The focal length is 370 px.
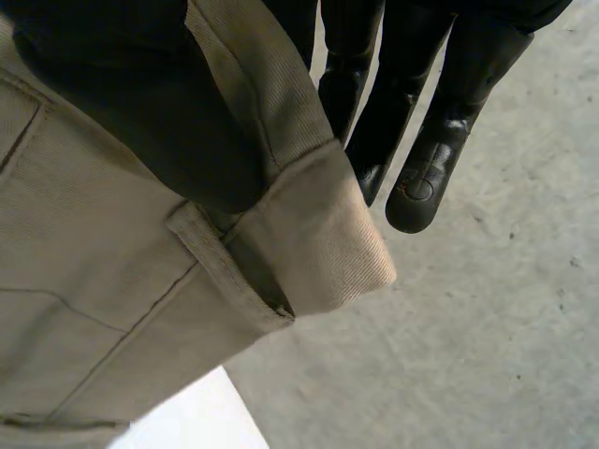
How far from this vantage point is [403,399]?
67.0cm

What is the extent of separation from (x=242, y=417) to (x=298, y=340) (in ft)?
0.580

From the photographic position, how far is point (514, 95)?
66.1 cm

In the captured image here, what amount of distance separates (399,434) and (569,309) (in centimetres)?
37.1

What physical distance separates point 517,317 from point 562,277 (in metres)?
0.103

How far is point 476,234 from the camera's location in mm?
661

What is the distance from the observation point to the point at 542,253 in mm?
639

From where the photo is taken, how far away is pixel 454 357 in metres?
0.658

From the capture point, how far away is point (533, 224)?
2.113 feet

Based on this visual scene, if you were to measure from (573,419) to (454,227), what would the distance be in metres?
0.373

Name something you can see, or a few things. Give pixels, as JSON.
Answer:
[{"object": "waistband", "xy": [270, 243]}]

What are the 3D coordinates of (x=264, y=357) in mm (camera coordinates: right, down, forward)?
(-62, 267, 719)

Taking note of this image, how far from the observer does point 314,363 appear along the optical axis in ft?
2.302

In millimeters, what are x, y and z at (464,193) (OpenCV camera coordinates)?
(306, -51, 668)

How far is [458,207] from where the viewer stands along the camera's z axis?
0.669 meters
